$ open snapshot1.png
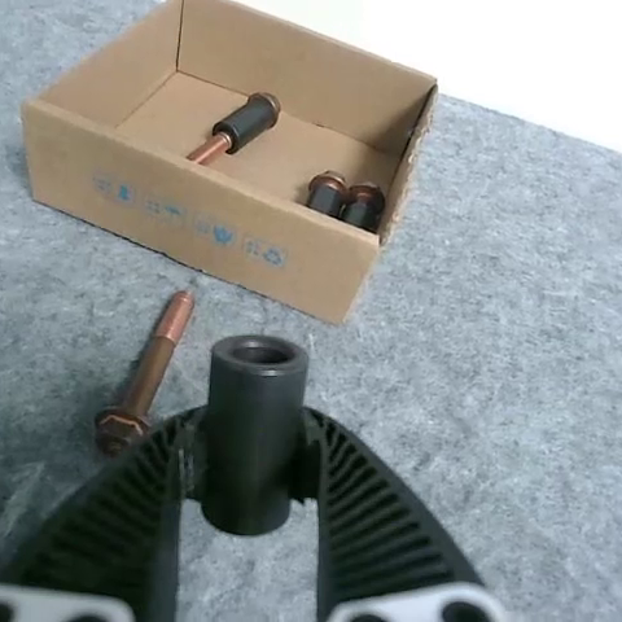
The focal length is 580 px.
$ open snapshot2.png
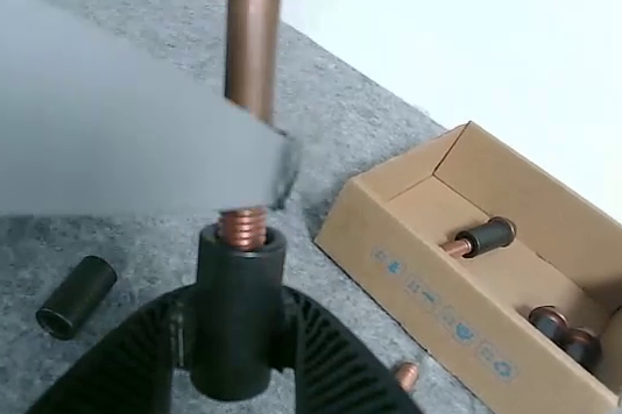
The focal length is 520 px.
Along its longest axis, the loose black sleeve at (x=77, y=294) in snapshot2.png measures 37 millimeters.
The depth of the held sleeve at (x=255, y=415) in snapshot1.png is 114 millimeters.
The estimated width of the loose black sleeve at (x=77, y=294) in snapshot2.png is 18 millimeters.
